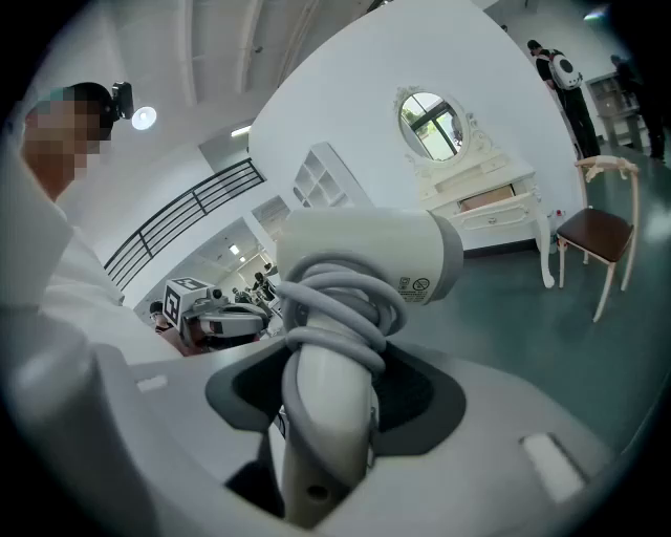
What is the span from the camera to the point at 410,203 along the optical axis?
4.866 feet

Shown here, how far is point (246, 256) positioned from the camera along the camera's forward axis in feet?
17.018

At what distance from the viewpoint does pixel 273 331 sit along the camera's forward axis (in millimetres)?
3207

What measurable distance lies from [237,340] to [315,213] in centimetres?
24.6

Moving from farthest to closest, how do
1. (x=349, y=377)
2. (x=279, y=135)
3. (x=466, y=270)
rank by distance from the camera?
(x=279, y=135) > (x=466, y=270) > (x=349, y=377)

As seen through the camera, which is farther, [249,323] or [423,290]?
[249,323]

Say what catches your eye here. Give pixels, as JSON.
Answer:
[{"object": "handle", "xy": [326, 421]}]

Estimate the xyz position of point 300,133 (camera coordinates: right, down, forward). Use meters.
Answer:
(-0.502, -1.833, 1.811)

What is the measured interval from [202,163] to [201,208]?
1.310 metres

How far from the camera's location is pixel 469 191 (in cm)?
74.3

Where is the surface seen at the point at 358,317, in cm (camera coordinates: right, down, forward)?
(1.2, 2.9, 8.6)

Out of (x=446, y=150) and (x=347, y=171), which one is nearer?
(x=446, y=150)

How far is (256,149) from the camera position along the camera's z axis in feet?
9.341

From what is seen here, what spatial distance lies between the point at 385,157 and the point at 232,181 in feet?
11.671

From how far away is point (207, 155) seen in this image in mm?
2826

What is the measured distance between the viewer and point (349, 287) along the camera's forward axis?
9.4cm

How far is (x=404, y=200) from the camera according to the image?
1.519m

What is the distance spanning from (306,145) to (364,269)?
2489 millimetres
